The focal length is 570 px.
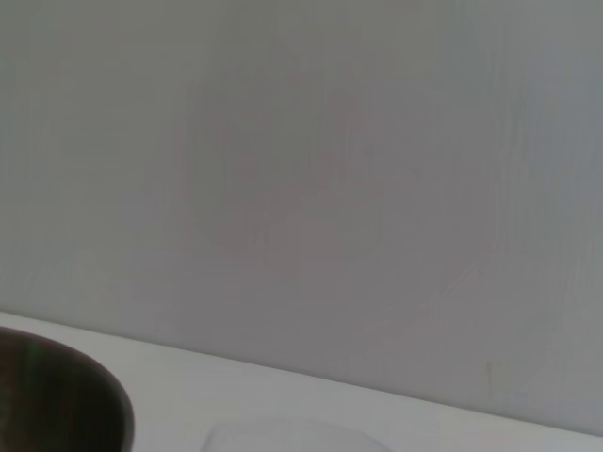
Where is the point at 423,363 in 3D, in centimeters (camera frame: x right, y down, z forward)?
(8.6, 10.1, 42.4)

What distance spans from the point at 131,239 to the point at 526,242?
304 mm

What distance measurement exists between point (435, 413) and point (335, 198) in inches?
6.74

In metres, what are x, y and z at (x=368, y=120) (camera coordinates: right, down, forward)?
(0.042, -0.075, 0.397)

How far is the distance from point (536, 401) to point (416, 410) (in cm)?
8.3

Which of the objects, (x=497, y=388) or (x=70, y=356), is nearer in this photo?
(x=70, y=356)

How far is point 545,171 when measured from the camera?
373mm

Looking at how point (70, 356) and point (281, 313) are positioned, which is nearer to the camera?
point (70, 356)

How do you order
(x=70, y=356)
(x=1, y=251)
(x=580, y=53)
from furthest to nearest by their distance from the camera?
1. (x=1, y=251)
2. (x=580, y=53)
3. (x=70, y=356)

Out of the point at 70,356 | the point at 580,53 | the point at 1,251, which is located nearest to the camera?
the point at 70,356

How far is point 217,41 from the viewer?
0.415m

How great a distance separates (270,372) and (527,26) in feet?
1.005

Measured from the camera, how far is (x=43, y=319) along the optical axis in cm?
51.0

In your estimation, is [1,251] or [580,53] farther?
[1,251]

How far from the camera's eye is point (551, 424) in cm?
40.7

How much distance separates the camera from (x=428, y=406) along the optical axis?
422 mm

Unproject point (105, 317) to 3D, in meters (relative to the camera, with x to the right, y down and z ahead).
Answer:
(-0.174, 0.078, 0.493)

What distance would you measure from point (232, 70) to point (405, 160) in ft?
0.466

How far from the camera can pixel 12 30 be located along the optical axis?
1.515 ft

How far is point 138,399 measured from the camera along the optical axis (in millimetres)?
403

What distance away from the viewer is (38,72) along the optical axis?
0.463m

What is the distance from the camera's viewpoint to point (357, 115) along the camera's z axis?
398 millimetres

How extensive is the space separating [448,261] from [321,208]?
98 millimetres
